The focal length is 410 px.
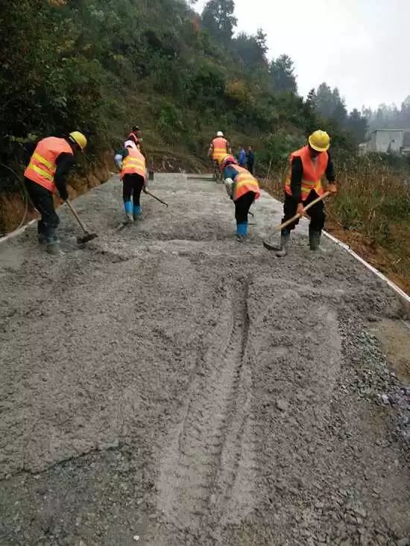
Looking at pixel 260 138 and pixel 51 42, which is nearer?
pixel 51 42

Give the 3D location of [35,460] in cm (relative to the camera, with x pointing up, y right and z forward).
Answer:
(-95, -86, 209)

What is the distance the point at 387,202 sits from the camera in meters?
8.07

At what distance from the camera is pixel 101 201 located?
7.41 meters

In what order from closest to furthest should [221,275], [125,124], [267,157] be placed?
[221,275], [125,124], [267,157]

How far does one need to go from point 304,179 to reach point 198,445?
11.4ft

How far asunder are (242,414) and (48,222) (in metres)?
3.22

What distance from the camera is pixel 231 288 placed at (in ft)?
13.1

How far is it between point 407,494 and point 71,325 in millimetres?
2414

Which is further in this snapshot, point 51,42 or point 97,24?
point 97,24

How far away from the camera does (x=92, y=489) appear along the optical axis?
1.98 m

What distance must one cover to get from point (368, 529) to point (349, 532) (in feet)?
0.32

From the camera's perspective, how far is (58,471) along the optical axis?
81.4 inches

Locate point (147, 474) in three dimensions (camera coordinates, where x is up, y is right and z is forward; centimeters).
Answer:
(-100, -28, 205)

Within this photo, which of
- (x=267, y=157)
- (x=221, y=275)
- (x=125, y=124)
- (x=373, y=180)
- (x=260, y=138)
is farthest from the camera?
(x=260, y=138)

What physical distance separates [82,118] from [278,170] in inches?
409

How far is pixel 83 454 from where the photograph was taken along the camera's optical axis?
2141mm

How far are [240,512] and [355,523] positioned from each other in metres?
0.53

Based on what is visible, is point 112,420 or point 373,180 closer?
point 112,420

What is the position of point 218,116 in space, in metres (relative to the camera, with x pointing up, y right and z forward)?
(9.02, 0.75, 23.81)

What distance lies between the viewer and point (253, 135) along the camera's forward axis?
2456cm

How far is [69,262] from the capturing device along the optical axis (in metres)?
4.39

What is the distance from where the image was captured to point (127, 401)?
96.4 inches
